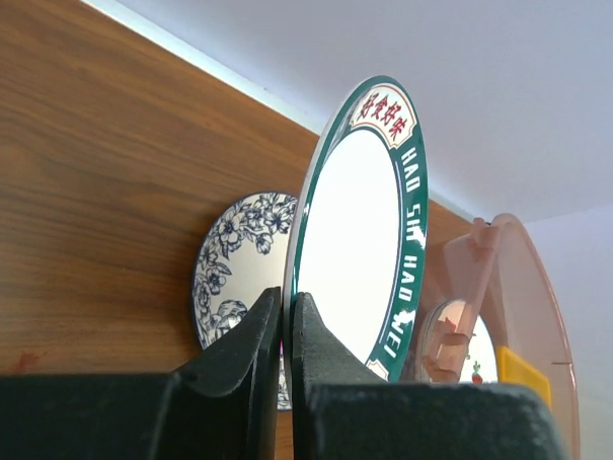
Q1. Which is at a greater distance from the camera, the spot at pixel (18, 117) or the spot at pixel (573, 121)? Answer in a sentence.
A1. The farther one is the spot at pixel (573, 121).

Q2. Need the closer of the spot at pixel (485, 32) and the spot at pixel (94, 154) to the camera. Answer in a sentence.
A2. The closer one is the spot at pixel (94, 154).

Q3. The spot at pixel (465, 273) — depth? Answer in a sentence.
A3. That's 17 inches.

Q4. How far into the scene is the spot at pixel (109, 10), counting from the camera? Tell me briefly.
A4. Around 14 inches.

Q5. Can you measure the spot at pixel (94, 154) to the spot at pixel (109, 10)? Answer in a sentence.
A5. That's roughly 6 inches.

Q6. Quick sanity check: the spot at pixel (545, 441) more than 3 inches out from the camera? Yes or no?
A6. no

